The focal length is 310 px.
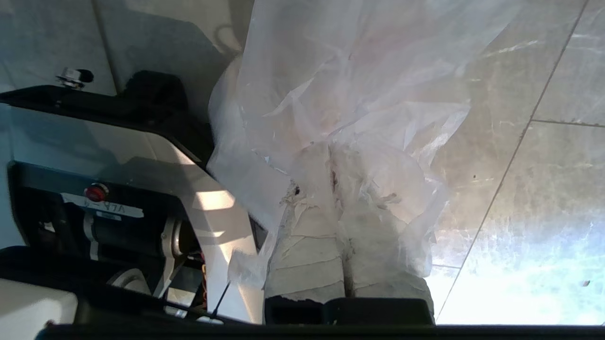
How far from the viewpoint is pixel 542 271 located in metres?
0.752

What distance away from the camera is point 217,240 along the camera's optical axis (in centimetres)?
47.4

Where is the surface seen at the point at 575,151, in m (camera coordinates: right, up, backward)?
(0.523, 0.038, -0.580)

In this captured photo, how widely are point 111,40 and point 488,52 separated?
689 millimetres

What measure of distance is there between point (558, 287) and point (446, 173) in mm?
477

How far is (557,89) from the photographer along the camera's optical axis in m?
0.526

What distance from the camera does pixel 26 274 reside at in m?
0.334

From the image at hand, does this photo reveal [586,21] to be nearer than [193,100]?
Yes

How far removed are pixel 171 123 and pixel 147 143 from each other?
0.131ft

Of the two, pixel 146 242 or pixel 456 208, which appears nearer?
pixel 146 242

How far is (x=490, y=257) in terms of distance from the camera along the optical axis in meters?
0.753

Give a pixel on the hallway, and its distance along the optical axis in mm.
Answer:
(543, 189), 633 mm

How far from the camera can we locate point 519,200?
2.152 feet

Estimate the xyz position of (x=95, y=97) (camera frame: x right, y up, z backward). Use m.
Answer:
(-0.293, 0.103, -0.425)

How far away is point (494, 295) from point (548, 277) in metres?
0.136

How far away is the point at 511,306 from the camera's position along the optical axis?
2.736 ft

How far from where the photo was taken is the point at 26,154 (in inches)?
17.06

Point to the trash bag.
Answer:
[359,84]

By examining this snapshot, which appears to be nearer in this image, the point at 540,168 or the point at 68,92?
the point at 68,92
